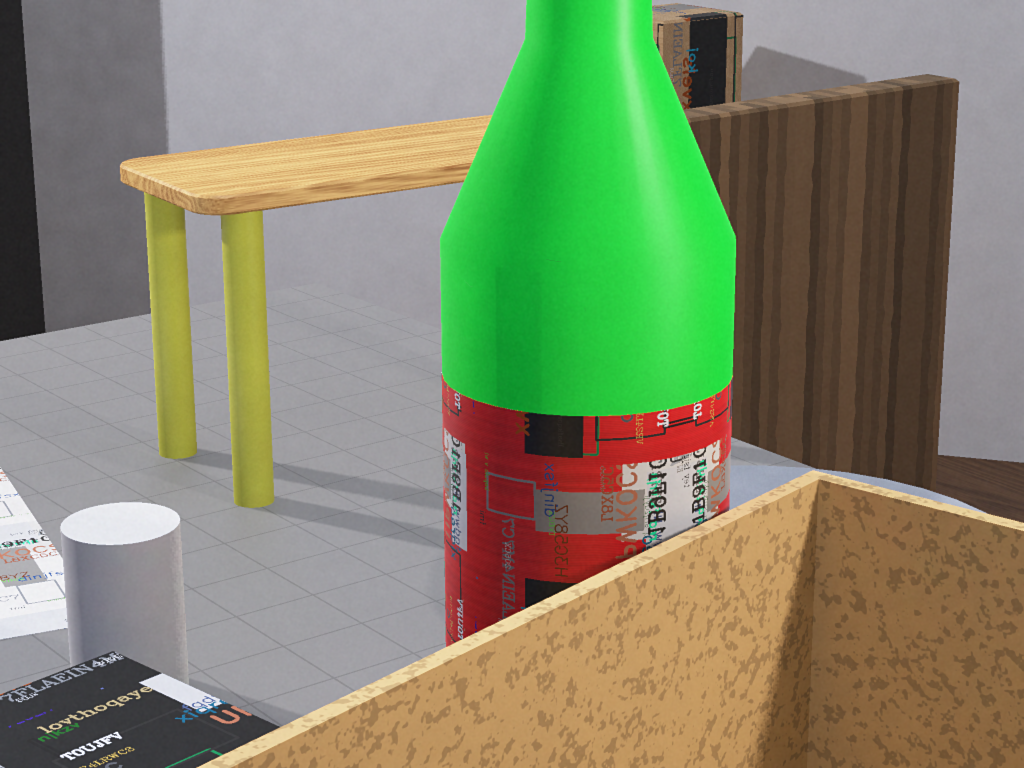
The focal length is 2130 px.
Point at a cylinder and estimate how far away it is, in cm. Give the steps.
Pixel: (126, 586)
Endpoints: (66, 598), (183, 592)
Span in the image = √((183 − 66)² + (598 − 592)²) = 117 px
Physical span ≈ 3.8 cm
Depth = focal length × physical span ÷ span in the image = 2130 × 3.8 ÷ 117 = 69.2 cm
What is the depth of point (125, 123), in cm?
406.0
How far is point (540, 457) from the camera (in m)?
0.53
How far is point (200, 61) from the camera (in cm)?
397.6
